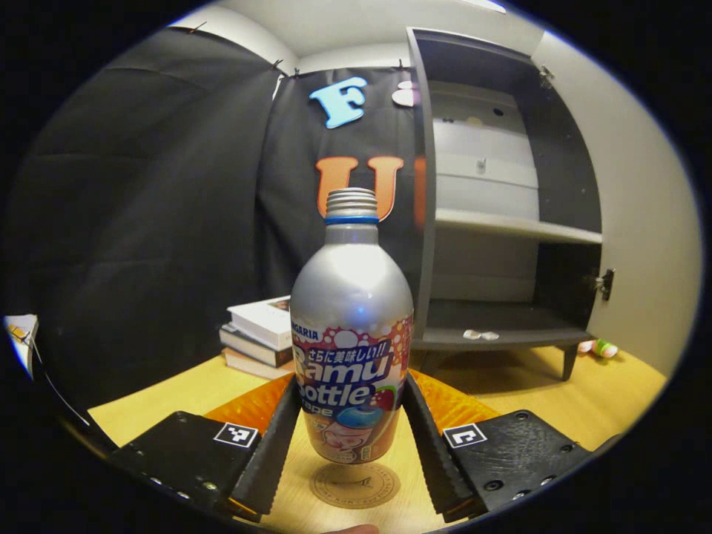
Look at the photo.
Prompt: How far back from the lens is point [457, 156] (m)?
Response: 0.545

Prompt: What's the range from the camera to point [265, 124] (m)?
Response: 0.743

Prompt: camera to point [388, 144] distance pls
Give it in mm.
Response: 776

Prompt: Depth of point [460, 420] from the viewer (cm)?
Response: 7.6

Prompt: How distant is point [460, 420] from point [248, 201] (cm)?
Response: 89.2

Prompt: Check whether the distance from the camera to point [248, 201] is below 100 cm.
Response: Yes.

